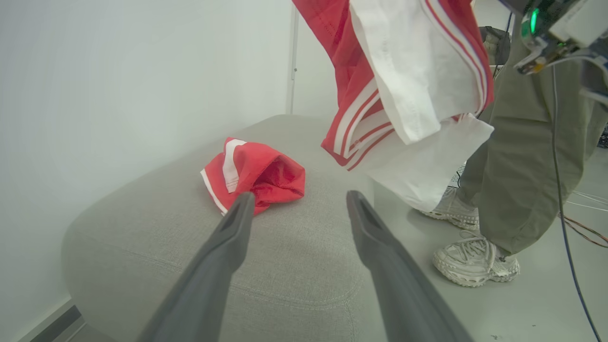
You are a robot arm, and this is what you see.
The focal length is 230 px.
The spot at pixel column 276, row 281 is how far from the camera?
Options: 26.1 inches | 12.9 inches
12.9 inches

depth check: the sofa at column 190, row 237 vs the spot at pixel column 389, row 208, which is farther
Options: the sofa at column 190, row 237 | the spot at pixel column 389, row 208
the spot at pixel column 389, row 208

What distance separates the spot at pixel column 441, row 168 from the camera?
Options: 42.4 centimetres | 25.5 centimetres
25.5 centimetres

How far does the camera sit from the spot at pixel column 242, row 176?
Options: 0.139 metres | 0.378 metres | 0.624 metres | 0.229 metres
0.378 metres

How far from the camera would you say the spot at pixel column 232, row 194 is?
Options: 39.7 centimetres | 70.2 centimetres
39.7 centimetres

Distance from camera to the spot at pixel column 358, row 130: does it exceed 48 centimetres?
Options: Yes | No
No

